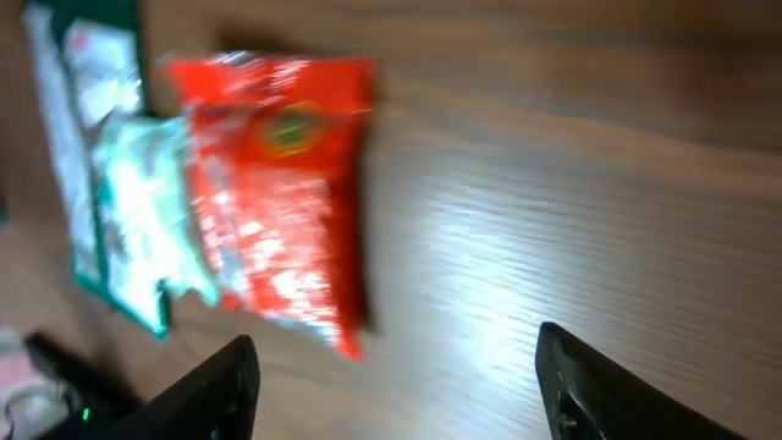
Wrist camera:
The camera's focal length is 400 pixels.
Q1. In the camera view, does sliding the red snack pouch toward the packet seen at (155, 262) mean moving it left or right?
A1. left

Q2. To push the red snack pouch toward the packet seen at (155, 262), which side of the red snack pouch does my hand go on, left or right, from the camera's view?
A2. right

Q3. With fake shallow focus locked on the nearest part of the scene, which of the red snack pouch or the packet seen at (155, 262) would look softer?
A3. the packet

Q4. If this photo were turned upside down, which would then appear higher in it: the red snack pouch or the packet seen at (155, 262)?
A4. the packet

